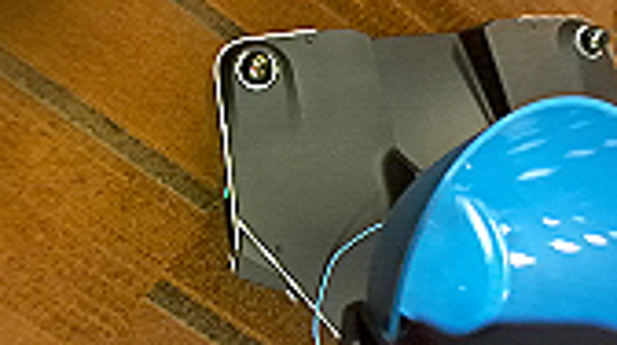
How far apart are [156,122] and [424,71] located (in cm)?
52.8

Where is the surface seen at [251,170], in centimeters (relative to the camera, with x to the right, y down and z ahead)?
(-7.1, -0.2, 41.6)

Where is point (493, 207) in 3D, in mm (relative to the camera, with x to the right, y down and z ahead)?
(100, 19, 179)

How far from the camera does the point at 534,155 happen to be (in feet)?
0.53

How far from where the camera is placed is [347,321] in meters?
0.12

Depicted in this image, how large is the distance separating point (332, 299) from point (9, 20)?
2.578ft

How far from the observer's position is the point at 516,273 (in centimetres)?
18.1

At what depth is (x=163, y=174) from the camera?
2.268 feet

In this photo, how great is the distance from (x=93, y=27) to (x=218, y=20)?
0.819ft

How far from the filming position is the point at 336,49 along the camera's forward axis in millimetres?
467

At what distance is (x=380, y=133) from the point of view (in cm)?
45.4

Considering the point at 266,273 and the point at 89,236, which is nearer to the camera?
the point at 266,273

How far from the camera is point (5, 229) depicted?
0.54 m

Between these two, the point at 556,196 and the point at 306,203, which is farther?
the point at 306,203

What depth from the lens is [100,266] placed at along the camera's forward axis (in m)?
0.66

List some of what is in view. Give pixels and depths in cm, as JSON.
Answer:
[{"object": "bright blue bowl", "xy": [523, 229], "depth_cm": 18.1}]

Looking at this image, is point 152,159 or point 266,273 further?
point 152,159

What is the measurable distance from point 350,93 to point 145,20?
507mm
